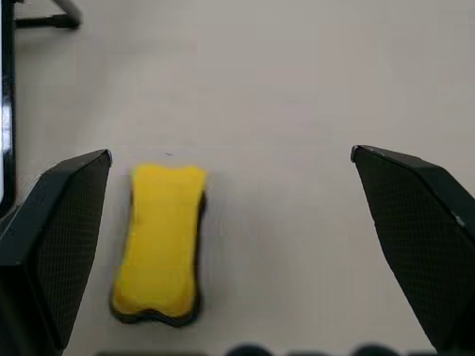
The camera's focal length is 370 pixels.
**Okay, and how long is the eraser at (160, 241)?**
about 2.7 inches

**How far is the eraser at (160, 241) from where the picture was taken?**
about 6.3 inches

**Measure the width of the eraser at (160, 241) from the image.**
about 1.3 inches

